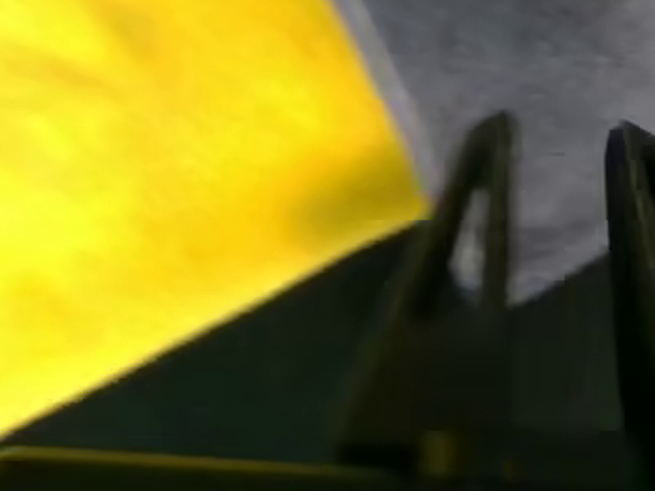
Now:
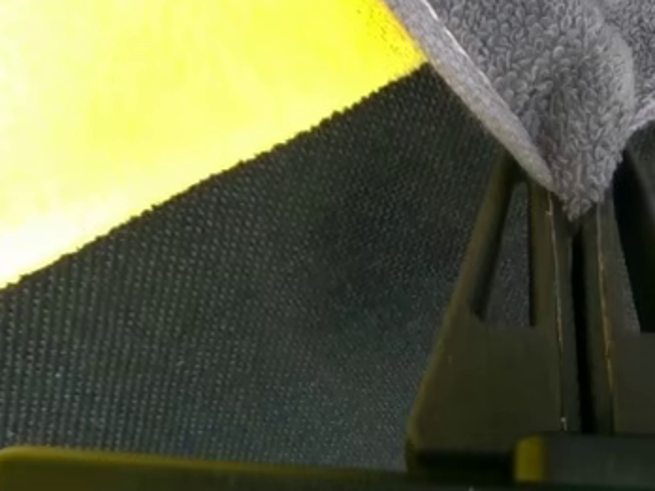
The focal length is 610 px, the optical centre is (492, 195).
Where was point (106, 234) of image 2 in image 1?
[271, 292]
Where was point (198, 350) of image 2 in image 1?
[322, 387]
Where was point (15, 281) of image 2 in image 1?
[202, 326]
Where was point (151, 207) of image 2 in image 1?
[305, 272]
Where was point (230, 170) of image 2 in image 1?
[365, 245]
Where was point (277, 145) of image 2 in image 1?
[400, 227]
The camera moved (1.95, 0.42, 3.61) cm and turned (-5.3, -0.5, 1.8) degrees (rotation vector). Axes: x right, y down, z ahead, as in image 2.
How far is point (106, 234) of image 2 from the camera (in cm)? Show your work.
Match in image 1: (271, 292)
Lens distortion: small
Corrected for the turn = (271, 292) rotated by (5.3, 0.5, -1.8) degrees = (282, 241)
Shift in x = 282 − 106 = 176 px
Pixels from centre = 282 − 492 = -210 px
Depth = (focal length × move right − pixels from centre × move ahead) / shift = (610 × 1.95 − (-210) × 3.61) / 176 = (1189.5 − (-758.1)) / 176 = 1947.6 / 176 = 11.1 cm
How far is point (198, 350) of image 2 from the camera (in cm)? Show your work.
Match in image 1: (322, 387)
Lens distortion: small
Corrected for the turn = (322, 387) rotated by (5.3, 0.5, -1.8) degrees = (337, 331)
Shift in x = 337 − 198 = 139 px
Pixels from centre = 337 − 492 = -155 px
Depth = (focal length × move right − pixels from centre × move ahead) / shift = (610 × 1.95 − (-155) × 3.61) / 139 = (1189.5 − (-559.55)) / 139 = 1749.05 / 139 = 12.6 cm
